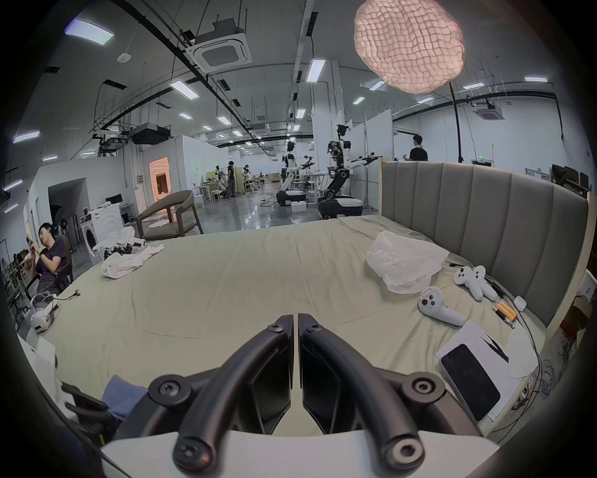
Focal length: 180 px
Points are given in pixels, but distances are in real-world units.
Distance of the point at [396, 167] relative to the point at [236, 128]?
They're about 798.4cm apart.

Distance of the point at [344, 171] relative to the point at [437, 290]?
They're about 254.7cm apart.

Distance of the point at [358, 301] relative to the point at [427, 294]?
They're about 17.2cm apart.

